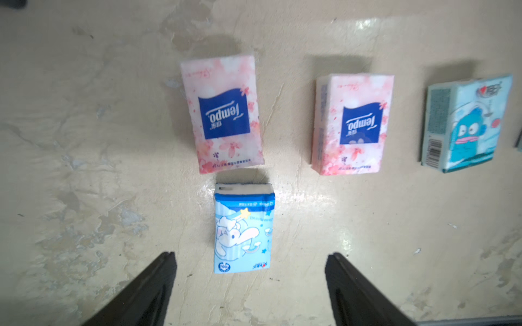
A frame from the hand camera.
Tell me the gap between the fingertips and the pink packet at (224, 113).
Distance is 9 centimeters.
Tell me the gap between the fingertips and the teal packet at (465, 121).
Distance is 20 centimeters.
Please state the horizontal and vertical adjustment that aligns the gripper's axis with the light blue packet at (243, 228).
You'd move 1 centimeter left and 3 centimeters down.
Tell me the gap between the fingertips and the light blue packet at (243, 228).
Distance is 5 centimeters.
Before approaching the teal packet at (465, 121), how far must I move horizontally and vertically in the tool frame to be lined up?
Move 17 centimeters right and 5 centimeters up.
